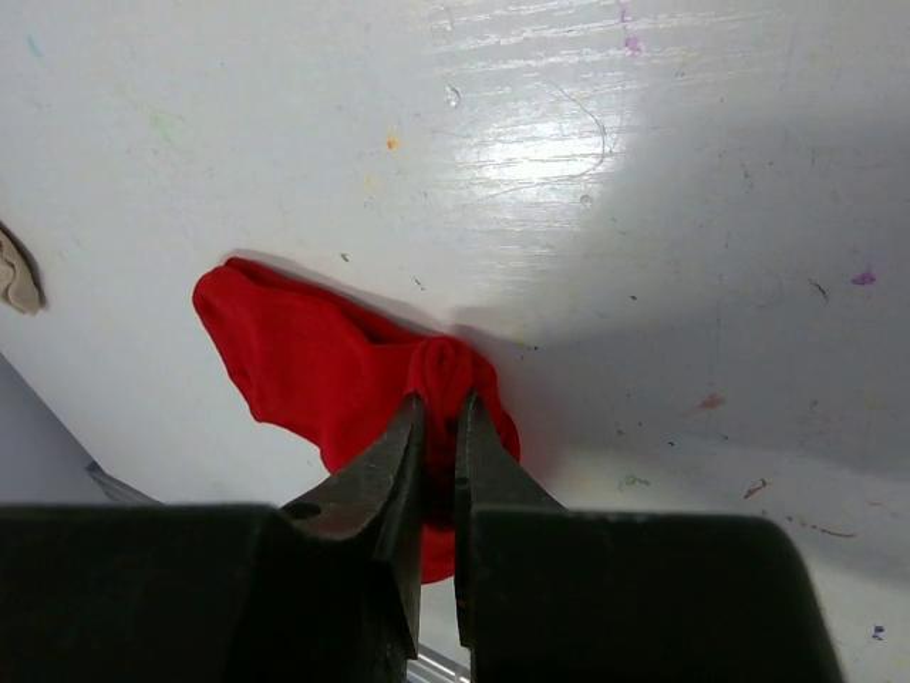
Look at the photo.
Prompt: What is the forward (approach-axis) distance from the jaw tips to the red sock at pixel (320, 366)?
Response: around 3 centimeters

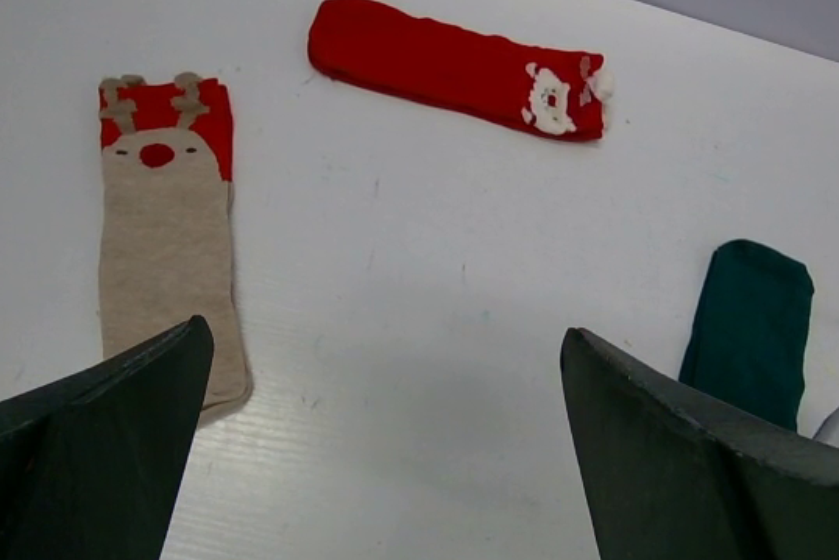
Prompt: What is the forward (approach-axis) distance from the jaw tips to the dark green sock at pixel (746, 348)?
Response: around 16 centimeters

